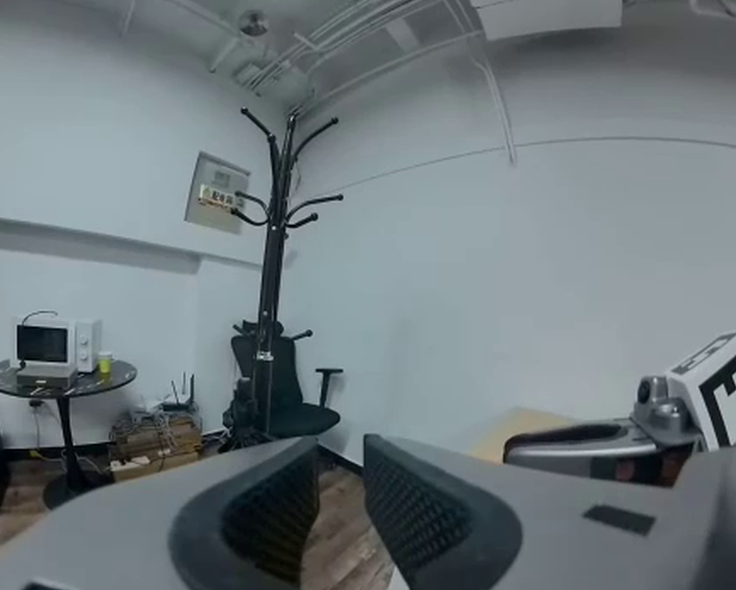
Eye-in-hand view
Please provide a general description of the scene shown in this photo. The photo shows the corner of a room with pale walls, a wood-look floor and exposed pipes along the ceiling. A black coat rack stands in front of a black office chair, and to the left a white microwave rests on a round dark table. Near the corner, a router with antennas and a tangle of cables sit on a low wooden surface.
How far into the scene is the stand at column 272, row 272, counting from the camera? No need to be exact. 0.7 metres
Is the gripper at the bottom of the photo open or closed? The gripper is open.
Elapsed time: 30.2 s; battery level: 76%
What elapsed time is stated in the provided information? The stated elapsed time is 30.2 s.
Please verify whether the lens is less than 2 metres from pixel column 473, row 274. Write 1 for yes and 0 for no. 1
If you measured straight from pixel column 473, row 274 to the stand at column 272, row 272 with a ruler, what would you get? No need to be exact. 1.1 metres
In this picture, how far from the camera is pixel column 259, row 148? No need to be exact. 1.9 metres
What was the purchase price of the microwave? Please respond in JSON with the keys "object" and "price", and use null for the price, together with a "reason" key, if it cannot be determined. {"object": "microwave", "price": null, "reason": "The purchase price cannot be determined from the photo."}
